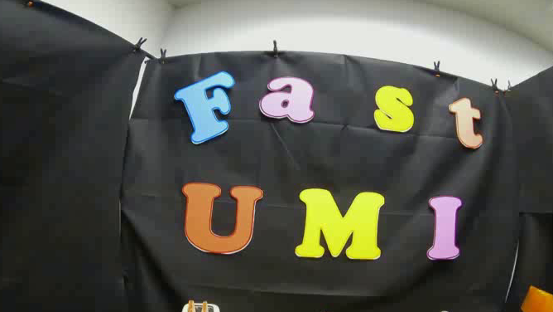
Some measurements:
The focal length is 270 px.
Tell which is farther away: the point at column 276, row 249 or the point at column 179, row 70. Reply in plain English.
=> It would be the point at column 179, row 70.
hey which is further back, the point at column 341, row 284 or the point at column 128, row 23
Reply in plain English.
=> The point at column 128, row 23 is deeper.
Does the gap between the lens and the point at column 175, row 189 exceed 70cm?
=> Yep
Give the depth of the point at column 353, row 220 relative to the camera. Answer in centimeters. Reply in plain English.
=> Close to 91.0cm.
